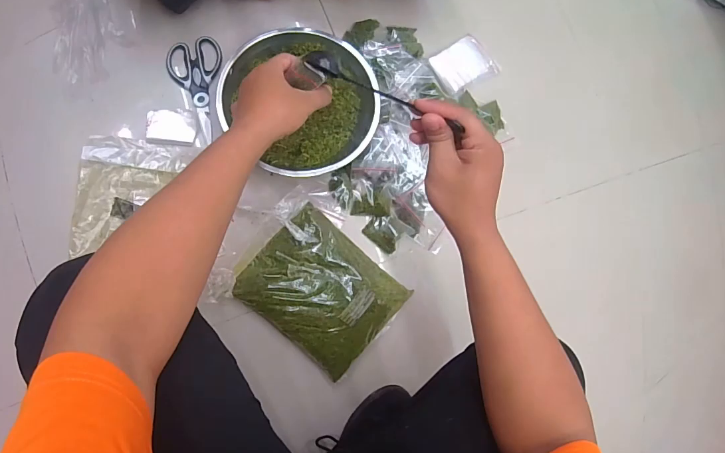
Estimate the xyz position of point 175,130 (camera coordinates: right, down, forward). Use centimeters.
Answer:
(-27.8, -15.6, 56.9)

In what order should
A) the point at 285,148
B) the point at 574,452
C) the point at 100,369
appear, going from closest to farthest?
the point at 100,369 < the point at 574,452 < the point at 285,148

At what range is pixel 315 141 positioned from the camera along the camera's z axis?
1.952ft

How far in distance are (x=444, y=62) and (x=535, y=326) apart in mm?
522

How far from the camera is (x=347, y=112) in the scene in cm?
61.2

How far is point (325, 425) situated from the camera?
2.016 ft

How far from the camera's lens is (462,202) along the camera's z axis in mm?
365

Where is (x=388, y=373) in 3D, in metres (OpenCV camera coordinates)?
(0.046, 0.244, 0.657)

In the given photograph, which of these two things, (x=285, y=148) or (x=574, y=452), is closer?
(x=574, y=452)

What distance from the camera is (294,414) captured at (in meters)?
0.60

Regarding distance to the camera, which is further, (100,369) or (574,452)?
(574,452)

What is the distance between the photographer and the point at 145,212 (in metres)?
0.28

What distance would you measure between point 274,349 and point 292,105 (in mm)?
380

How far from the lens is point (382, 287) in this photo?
2.007 feet

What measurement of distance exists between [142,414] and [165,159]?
1.492 feet

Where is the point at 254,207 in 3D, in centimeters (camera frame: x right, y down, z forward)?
(-15.7, -3.0, 58.7)

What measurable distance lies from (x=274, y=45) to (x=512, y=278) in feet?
1.58

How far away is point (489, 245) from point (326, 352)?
323 millimetres

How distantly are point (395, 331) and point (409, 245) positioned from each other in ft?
0.47

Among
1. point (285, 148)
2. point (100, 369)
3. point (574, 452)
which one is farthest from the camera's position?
point (285, 148)

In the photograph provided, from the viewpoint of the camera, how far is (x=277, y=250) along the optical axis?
589 mm

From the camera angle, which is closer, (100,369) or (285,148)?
(100,369)

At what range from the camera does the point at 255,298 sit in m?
0.57
